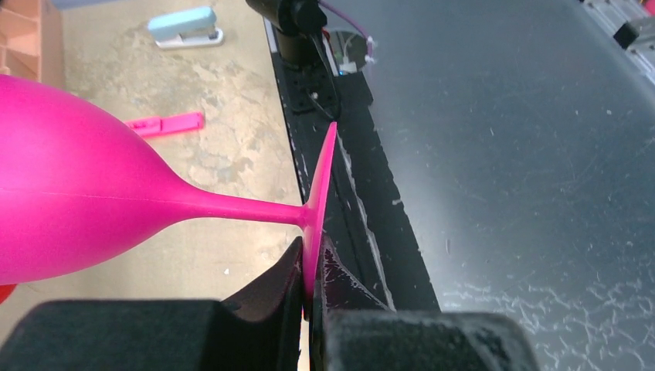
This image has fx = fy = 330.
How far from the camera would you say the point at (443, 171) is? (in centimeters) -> 40.5 cm
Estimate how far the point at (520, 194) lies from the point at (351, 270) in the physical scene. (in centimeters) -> 22.0 cm
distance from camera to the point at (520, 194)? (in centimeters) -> 38.9 cm
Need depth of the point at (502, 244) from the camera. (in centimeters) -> 36.3 cm
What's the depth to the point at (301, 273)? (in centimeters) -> 10.6 cm
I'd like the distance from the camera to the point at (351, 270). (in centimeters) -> 35.8 cm
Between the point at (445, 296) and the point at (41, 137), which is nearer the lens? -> The point at (41, 137)
